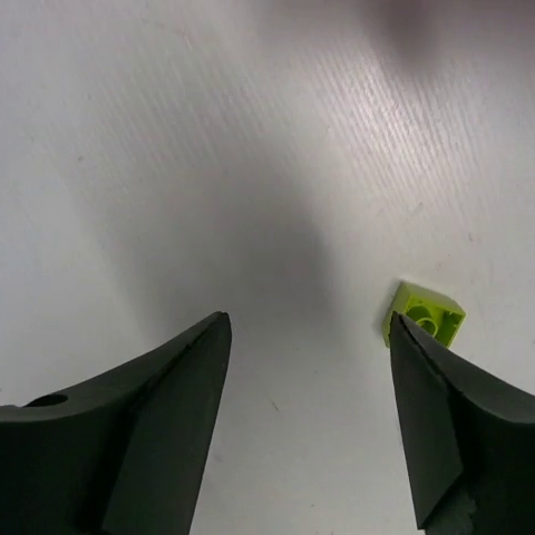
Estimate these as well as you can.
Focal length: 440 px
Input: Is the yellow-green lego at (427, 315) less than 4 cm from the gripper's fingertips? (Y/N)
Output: N.
